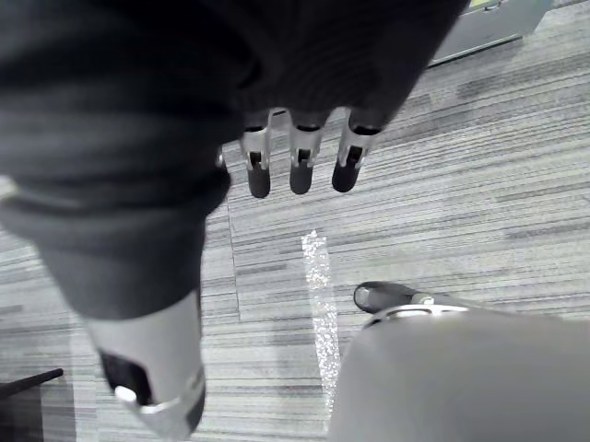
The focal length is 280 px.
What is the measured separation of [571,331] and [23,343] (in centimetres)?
143.2

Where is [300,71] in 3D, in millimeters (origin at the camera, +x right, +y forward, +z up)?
(3, 66, 38)

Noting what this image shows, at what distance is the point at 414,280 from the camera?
540mm

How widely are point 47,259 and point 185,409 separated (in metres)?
0.062

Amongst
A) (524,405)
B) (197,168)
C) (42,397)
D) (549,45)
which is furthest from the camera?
(42,397)

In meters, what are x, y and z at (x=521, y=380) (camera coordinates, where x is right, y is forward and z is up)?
(0.116, 0.136, -0.075)

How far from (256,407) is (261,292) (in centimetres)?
26.1

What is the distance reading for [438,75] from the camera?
563 mm

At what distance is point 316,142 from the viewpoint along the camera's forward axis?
0.156 metres

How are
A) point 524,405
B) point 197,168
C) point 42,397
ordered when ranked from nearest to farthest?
point 197,168 → point 524,405 → point 42,397

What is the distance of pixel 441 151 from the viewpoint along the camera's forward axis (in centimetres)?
54.7

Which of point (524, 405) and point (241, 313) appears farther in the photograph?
point (241, 313)

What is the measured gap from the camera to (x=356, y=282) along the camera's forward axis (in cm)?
57.9

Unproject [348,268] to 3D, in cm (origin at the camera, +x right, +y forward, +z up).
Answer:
(12.8, 58.7, -8.0)

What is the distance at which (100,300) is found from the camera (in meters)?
0.061

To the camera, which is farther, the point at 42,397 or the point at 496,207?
the point at 42,397

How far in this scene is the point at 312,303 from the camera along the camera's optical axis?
1.996 ft

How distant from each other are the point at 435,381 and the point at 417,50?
0.550 feet

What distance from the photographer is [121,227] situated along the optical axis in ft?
0.172

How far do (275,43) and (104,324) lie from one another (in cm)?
7.3

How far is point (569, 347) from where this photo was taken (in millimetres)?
152

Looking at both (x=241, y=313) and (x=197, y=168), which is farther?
(x=241, y=313)

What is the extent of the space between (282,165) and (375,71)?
0.612 meters
